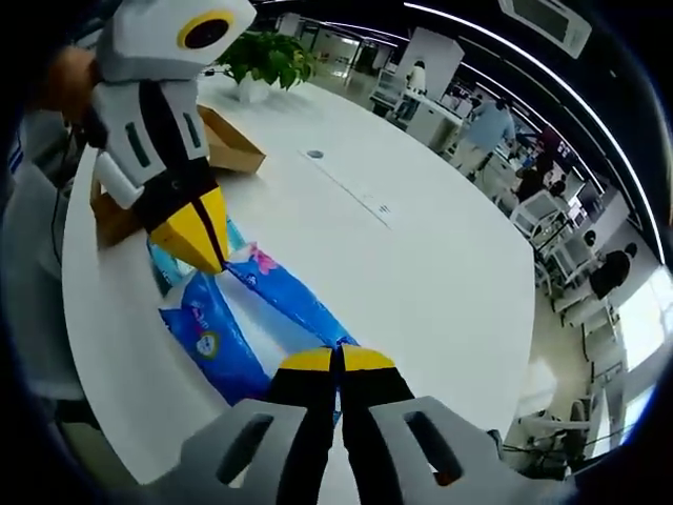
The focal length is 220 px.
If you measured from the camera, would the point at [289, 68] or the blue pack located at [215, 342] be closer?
Looks like the blue pack located at [215, 342].
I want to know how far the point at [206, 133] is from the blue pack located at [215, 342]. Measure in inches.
That's roughly 19 in.
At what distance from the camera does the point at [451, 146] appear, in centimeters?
Approximately 237 cm.
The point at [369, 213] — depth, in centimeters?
About 41 cm.
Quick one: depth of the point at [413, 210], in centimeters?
Roughly 47 cm.
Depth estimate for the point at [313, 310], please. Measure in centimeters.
It's roughly 13 cm from the lens.
